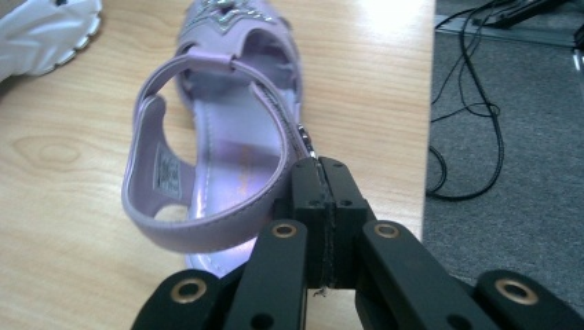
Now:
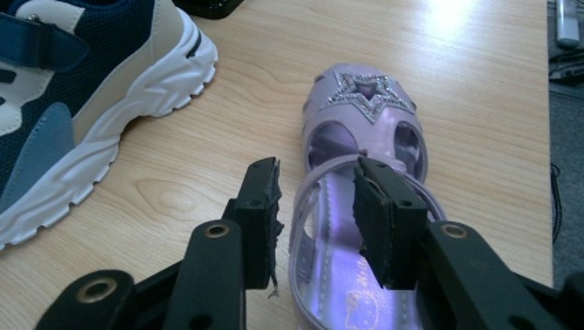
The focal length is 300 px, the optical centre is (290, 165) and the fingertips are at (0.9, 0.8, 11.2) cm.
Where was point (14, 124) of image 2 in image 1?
out of view
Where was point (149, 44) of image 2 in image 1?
out of view
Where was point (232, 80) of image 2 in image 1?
[120, 30]
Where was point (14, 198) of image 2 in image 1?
out of view
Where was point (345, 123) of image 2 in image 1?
[198, 41]
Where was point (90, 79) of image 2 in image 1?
out of view
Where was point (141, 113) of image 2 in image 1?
[13, 71]
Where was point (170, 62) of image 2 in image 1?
[34, 10]
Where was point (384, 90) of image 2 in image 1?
[243, 5]
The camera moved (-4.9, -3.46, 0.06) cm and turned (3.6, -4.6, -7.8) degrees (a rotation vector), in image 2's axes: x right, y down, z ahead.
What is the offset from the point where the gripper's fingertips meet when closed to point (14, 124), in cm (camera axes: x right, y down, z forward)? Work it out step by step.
In image 1: out of view, so can't triangulate
Depth ≈ 15.0 cm
Right of the camera ≈ -14.0 cm
Down from the camera ≈ -2.1 cm
Offset = (right, down, depth) − fingertips = (-14.0, -2.1, 15.0) − (0.9, 0.8, 11.2) = (-14.9, -2.9, 3.8) cm
If I closed now, would that point be between the fingertips? no
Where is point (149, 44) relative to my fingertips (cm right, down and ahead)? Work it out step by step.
In image 1: out of view, so can't triangulate
Depth ≈ 18.7 cm
Right of the camera = (x − centre x) × depth ÷ focal length = (149 − 290) × 18.7 ÷ 300 = -8.8 cm
Down from the camera = (y − centre y) × depth ÷ focal length = (44 − 165) × 18.7 ÷ 300 = -7.5 cm
Offset = (right, down, depth) − fingertips = (-8.8, -7.5, 18.7) − (0.9, 0.8, 11.2) = (-9.7, -8.3, 7.5) cm
If I closed now, would that point be between the fingertips? no
